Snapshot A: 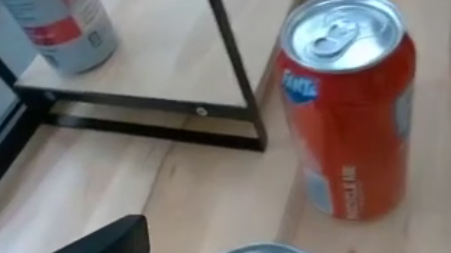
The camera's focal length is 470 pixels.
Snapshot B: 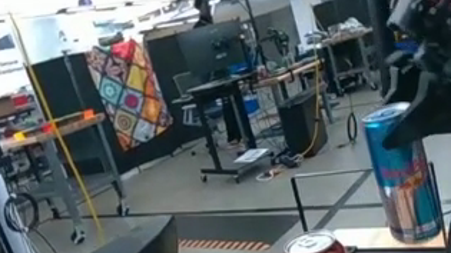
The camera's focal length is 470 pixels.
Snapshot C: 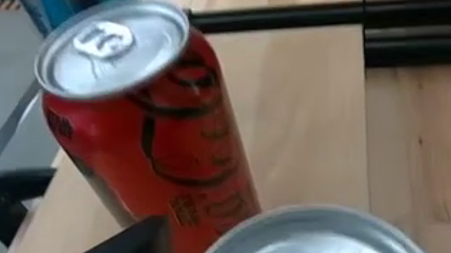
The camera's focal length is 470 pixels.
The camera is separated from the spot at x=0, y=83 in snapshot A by 1.977m.
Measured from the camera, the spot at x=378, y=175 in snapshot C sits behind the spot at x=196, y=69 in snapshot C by 0.145m.
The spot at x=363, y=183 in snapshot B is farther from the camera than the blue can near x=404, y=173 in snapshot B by 3.026m.
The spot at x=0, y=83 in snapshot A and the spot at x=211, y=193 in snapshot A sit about 1.897m from each other.
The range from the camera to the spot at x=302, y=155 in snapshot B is 4.538m.
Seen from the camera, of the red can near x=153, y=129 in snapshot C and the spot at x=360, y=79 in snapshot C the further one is the spot at x=360, y=79 in snapshot C.
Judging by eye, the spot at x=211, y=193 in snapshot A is 0.316m from the camera.
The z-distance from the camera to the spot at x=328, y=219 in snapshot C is 0.095m.
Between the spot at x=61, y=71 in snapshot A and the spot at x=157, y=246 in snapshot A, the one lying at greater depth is the spot at x=61, y=71 in snapshot A.
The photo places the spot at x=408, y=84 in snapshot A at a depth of 0.202m.
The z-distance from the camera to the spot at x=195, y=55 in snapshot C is 0.161m.
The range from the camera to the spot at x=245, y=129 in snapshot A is 0.344m.
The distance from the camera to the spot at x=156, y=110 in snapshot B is 5.837m.
